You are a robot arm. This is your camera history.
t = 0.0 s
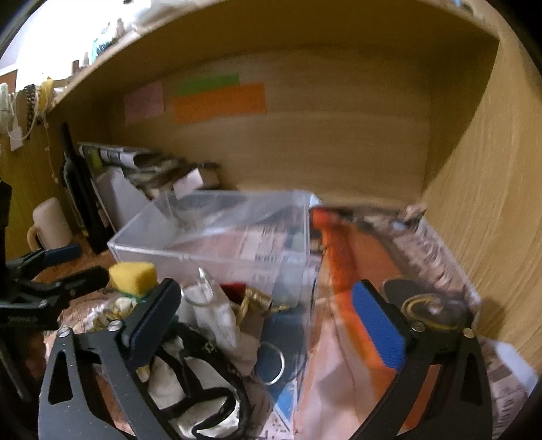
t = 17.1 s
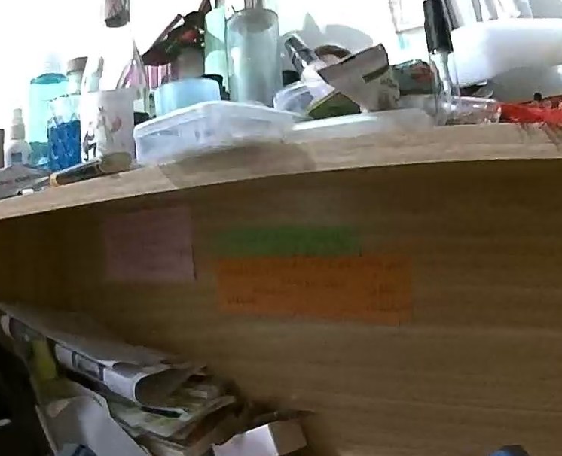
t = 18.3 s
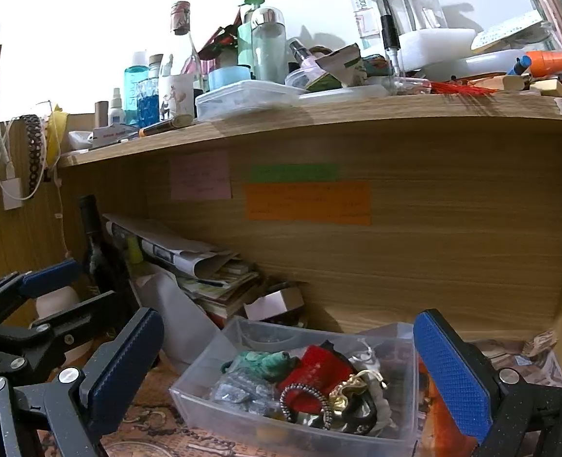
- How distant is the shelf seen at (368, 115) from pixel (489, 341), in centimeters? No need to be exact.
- Roughly 41 cm
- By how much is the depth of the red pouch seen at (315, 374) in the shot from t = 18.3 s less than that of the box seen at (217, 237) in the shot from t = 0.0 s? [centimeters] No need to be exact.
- 6 cm
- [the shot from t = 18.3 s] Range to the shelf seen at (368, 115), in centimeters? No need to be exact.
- Roughly 18 cm
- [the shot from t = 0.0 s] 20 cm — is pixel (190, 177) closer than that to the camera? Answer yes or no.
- No
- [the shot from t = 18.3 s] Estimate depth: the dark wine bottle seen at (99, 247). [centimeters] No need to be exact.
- Roughly 38 cm
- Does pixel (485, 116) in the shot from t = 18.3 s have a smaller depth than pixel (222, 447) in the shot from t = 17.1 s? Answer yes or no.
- Yes
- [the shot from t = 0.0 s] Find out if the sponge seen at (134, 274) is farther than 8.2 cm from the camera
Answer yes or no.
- Yes
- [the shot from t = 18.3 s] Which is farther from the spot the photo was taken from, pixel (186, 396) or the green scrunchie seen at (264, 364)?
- The green scrunchie seen at (264, 364)
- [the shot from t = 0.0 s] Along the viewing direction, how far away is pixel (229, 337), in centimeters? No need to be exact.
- Roughly 14 cm
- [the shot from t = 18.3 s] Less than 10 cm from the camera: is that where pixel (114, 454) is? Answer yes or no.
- No
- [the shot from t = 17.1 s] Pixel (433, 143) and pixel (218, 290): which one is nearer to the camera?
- Pixel (433, 143)
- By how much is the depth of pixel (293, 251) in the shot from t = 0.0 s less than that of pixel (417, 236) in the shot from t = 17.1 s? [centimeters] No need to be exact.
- 8 cm
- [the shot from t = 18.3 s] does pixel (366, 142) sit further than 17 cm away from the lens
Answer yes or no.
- Yes
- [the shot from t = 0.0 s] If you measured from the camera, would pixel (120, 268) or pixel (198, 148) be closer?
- Pixel (120, 268)
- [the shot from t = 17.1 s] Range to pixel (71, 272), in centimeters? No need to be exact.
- Roughly 60 cm
